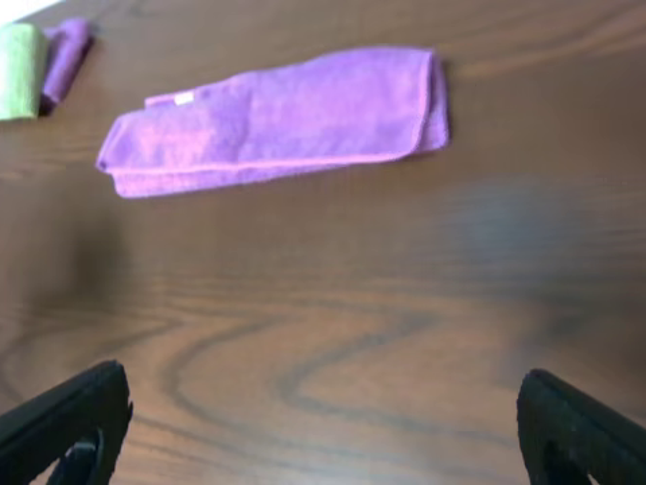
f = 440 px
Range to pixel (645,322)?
22.5 centimetres
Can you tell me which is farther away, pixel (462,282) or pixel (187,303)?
Pixel (187,303)
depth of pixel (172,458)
29.6 centimetres
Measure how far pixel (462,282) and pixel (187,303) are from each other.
20.8 centimetres
